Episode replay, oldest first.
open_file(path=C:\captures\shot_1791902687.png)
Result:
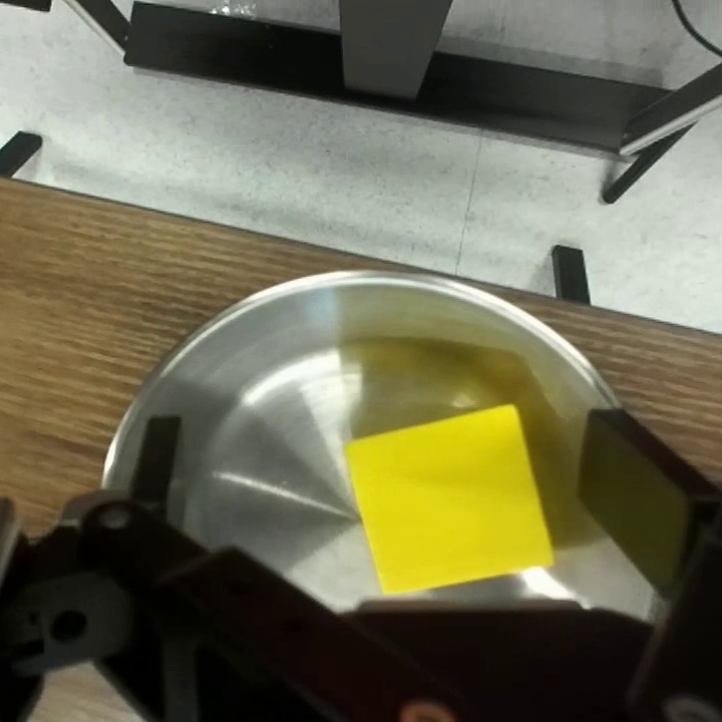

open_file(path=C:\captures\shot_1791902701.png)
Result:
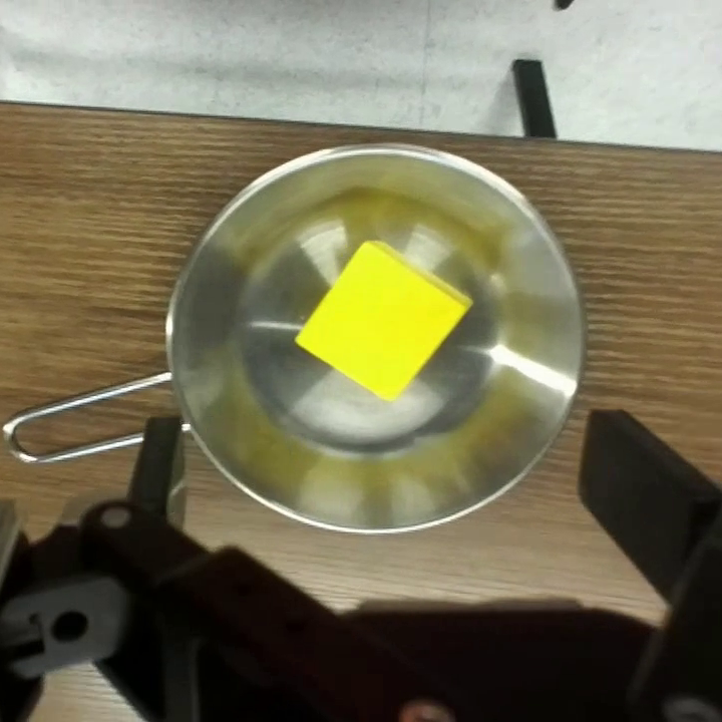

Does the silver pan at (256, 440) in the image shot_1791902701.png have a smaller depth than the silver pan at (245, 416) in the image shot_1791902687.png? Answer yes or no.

No.

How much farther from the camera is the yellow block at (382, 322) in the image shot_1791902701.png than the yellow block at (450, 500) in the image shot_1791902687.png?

0.07 m.

